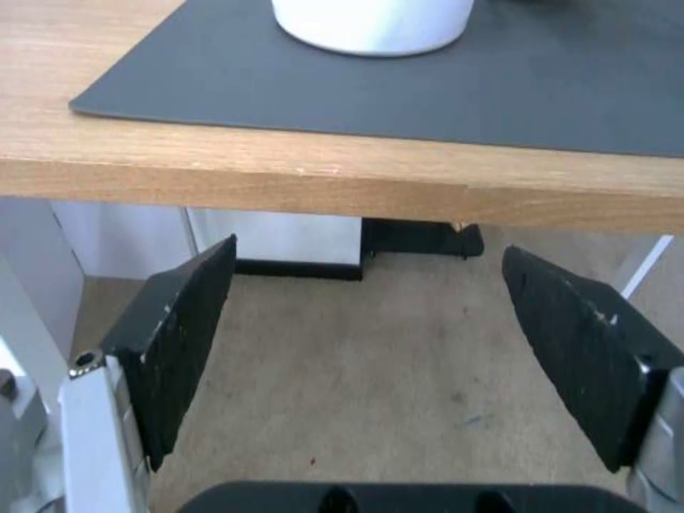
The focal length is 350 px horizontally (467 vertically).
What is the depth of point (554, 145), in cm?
21.7
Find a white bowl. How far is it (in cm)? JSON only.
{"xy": [364, 27], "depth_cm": 26.6}
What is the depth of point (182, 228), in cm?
113.3
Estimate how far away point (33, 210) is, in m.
1.050
